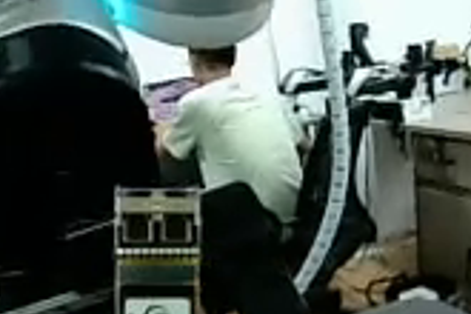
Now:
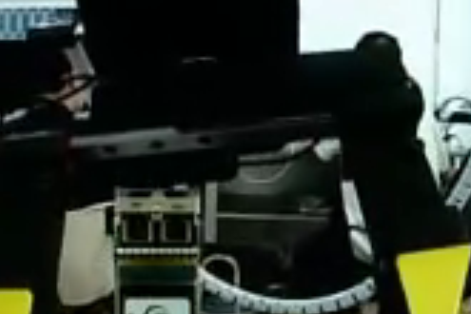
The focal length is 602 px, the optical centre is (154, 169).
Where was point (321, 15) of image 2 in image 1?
hidden
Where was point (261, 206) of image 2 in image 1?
hidden
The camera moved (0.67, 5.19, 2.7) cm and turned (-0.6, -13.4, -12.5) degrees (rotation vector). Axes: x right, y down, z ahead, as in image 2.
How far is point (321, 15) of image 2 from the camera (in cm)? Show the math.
Match in image 1: hidden, so can't triangulate
Depth by eye ~ 292.1 cm
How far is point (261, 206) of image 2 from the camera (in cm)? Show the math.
Match in image 1: hidden, so can't triangulate
Depth by eye ~ 260.9 cm
